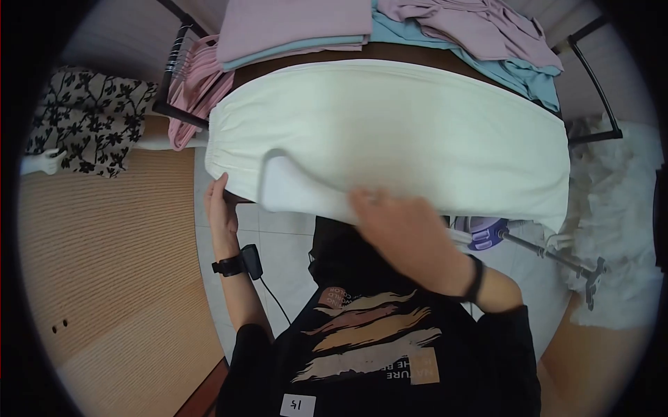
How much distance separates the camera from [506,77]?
0.272m

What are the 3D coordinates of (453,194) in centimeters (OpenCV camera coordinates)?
(18.6, -4.0, 33.2)

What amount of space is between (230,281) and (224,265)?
33 millimetres

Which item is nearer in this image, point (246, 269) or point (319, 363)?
point (319, 363)

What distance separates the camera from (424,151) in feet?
1.051

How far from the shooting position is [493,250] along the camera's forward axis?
114.1 centimetres

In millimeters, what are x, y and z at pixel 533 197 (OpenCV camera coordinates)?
(398, -44, 317)

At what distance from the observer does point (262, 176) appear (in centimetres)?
32.3

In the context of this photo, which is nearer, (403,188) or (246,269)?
(403,188)

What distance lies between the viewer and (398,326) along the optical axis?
0.259 meters

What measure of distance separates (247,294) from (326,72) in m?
0.444

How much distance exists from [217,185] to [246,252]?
0.144 metres

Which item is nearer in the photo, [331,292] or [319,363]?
[319,363]

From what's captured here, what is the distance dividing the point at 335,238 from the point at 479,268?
1.184 feet

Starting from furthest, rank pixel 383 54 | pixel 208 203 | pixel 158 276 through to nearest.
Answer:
1. pixel 158 276
2. pixel 208 203
3. pixel 383 54

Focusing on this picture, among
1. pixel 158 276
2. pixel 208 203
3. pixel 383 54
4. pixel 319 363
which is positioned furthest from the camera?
pixel 158 276

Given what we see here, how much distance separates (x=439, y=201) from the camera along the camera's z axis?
0.337 m

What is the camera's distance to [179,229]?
1.123 metres

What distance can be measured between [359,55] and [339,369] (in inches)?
18.97

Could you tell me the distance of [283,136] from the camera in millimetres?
334

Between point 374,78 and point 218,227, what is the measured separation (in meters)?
0.386

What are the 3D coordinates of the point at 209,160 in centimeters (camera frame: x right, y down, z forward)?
(-28.2, -12.0, 36.8)

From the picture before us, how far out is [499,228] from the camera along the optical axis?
79.9cm
